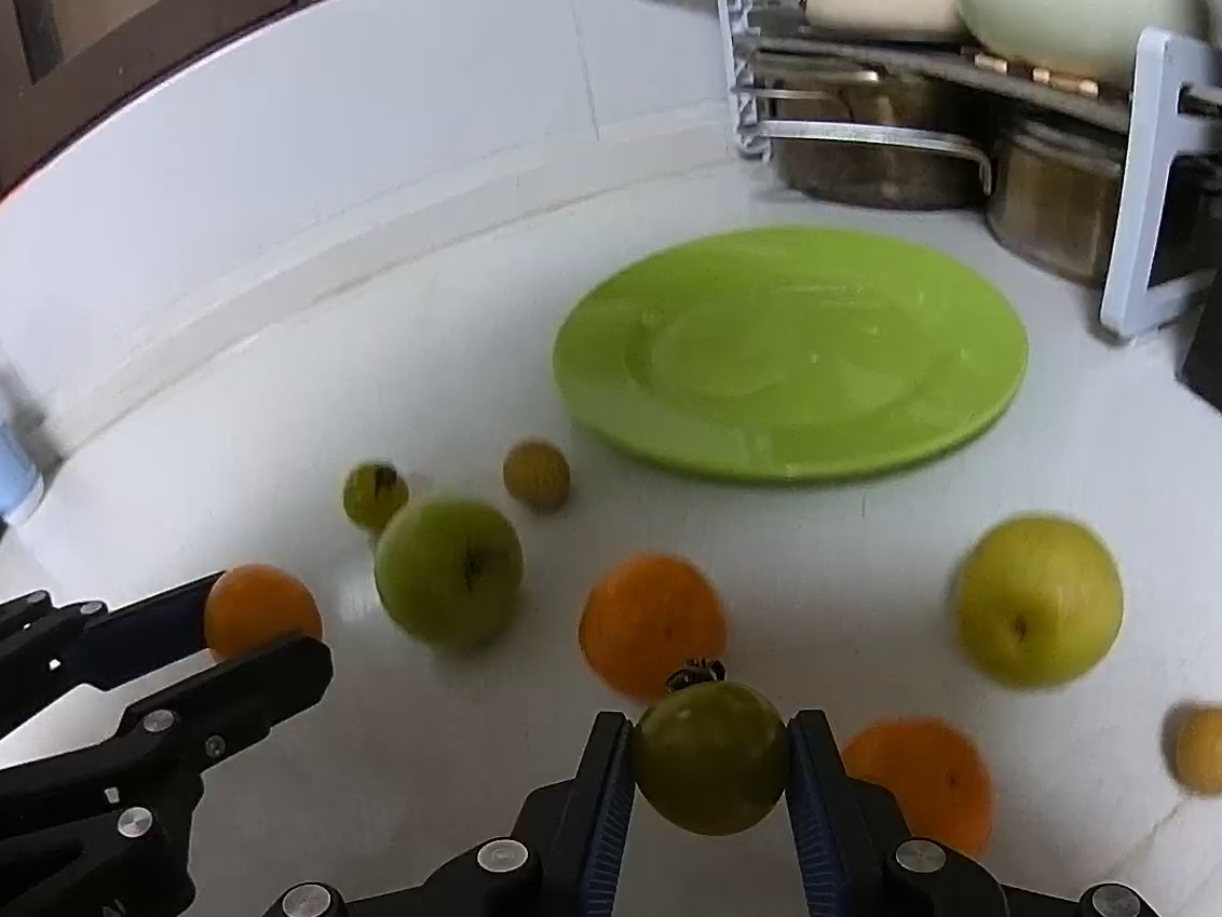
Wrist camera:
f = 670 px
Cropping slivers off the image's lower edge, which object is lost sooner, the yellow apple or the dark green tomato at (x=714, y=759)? The dark green tomato
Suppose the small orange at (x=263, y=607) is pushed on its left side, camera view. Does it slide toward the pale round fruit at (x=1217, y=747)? Yes
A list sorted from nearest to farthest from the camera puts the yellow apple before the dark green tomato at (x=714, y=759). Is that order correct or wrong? Wrong
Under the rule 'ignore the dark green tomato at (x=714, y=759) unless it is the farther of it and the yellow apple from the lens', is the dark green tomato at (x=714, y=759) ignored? Yes
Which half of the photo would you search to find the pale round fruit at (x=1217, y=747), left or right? Right
